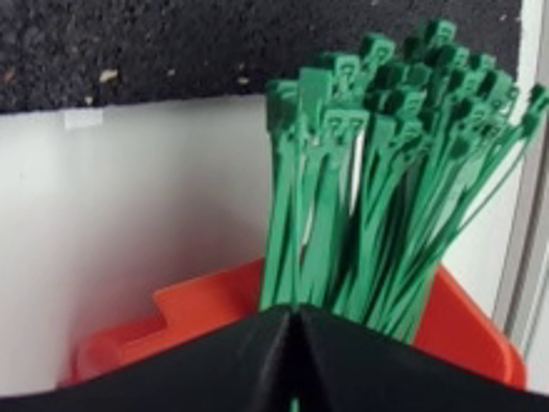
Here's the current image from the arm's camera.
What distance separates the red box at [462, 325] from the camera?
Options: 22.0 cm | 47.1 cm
22.0 cm
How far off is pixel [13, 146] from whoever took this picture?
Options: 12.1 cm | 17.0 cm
17.0 cm
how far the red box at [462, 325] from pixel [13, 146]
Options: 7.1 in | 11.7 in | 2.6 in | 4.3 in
7.1 in
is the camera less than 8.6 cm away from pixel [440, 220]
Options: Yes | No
No
